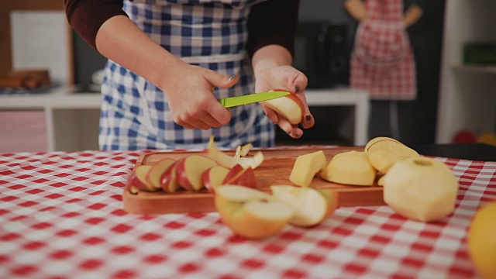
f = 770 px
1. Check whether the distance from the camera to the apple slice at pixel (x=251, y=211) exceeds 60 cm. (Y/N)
Y.
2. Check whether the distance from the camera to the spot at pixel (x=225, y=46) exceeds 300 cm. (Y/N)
N.
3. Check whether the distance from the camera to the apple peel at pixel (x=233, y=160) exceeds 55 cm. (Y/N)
Y.
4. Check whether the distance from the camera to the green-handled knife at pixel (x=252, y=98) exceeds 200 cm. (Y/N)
N.
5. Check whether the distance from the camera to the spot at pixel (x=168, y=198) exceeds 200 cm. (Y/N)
N.
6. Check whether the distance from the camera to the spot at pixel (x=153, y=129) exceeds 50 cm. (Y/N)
Y.
